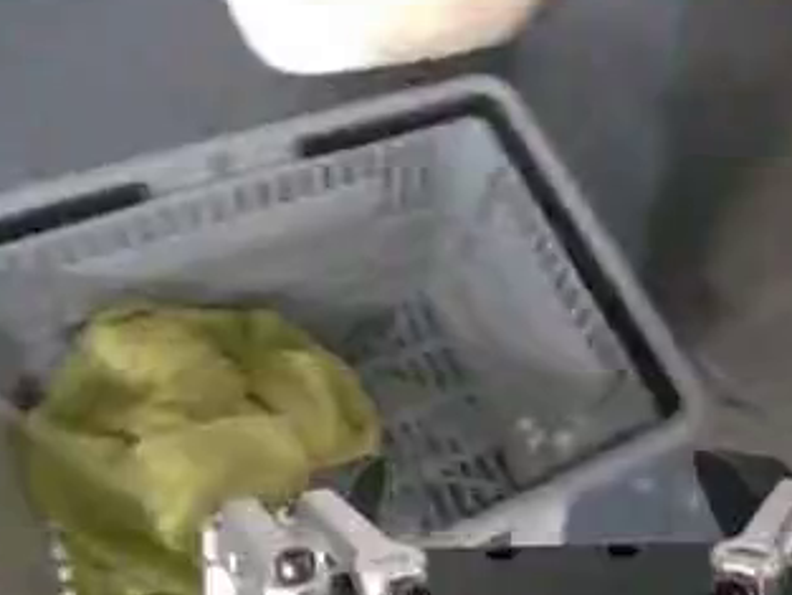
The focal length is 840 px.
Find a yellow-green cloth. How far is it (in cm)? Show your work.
Location: (198, 408)
Opposite edges: (66, 553), (291, 324)
Size in the image = √((291 − 66)² + (553 − 324)²) = 321 px
Real size ≈ 21.3 cm
Depth = focal length × real size / size in the image = 840 × 21.3 / 321 = 55.7 cm
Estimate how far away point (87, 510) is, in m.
0.536
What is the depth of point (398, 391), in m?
0.692
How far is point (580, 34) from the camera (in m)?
0.978
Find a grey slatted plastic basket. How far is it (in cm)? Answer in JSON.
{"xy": [390, 219], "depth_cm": 65.5}
